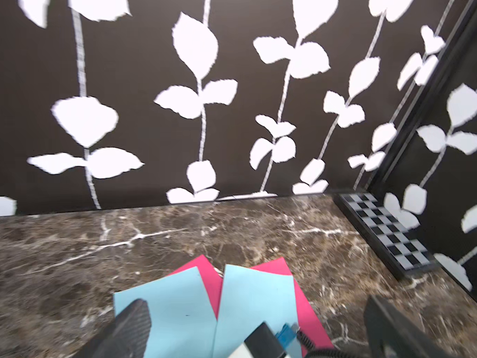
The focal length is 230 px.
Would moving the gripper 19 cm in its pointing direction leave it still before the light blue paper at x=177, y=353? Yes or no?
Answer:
No
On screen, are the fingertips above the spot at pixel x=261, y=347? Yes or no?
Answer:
Yes
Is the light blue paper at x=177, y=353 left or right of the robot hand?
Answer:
Left
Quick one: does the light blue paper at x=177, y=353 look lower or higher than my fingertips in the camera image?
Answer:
Lower
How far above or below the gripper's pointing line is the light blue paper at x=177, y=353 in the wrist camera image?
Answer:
Down by 30.8 cm
